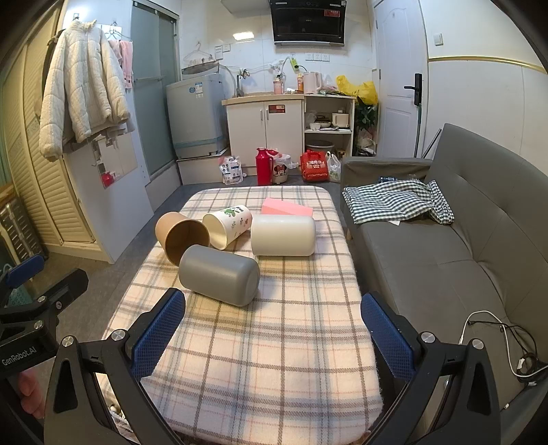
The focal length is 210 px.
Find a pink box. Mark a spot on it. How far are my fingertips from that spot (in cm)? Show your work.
Where the fingertips would meet: at (275, 287), depth ≈ 12.9 cm
Pink box: at (273, 206), depth ≈ 39.5 cm
Ahead = object depth - fingertip depth = 39.5 - 12.9 = 26.6 cm
Right of the fingertips ≈ -0.3 cm
Down from the fingertips ≈ -8.1 cm
Straight-line distance = √(ahead² + right² + down²) = √(26.6² + (-0.3)² + (-8.1)²) = 27.8 cm
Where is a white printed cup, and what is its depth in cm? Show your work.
Position in the image: (225, 224)
Edges: (223, 209), (234, 239)
Size in pixels = √((234 - 223)² + (239 - 209)²) = 32 px
Physical size ≈ 5.7 cm
Distance = focal length × physical size / size in pixels = 210 × 5.7 / 32 = 37.4 cm
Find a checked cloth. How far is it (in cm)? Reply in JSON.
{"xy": [396, 200], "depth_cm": 82.7}
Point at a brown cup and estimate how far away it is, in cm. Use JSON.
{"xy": [187, 235], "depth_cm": 40.4}
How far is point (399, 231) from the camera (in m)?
0.717
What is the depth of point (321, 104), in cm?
179.2
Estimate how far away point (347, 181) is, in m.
1.057
